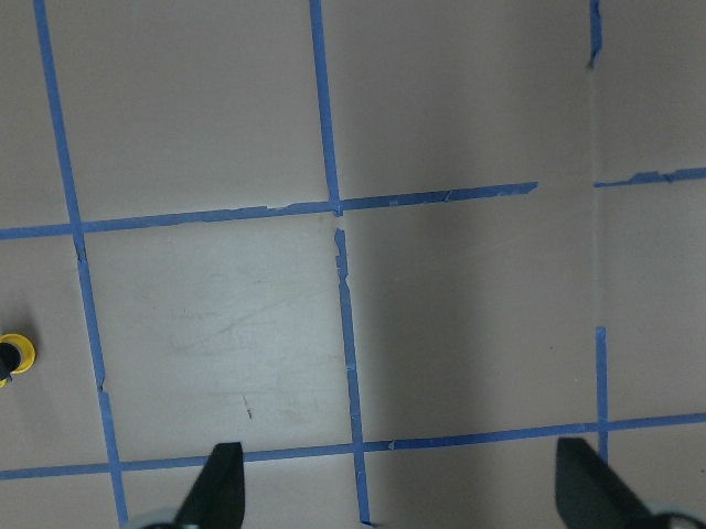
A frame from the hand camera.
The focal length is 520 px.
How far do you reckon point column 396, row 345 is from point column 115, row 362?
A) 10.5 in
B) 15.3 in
A) 10.5 in
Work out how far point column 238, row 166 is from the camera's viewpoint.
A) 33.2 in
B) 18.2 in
B) 18.2 in
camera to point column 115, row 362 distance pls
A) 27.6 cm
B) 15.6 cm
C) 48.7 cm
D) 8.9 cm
C) 48.7 cm
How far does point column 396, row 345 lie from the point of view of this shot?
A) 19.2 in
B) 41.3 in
A) 19.2 in
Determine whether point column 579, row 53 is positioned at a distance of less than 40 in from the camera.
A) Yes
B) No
A) Yes
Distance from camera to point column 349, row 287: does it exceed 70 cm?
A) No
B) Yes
A) No
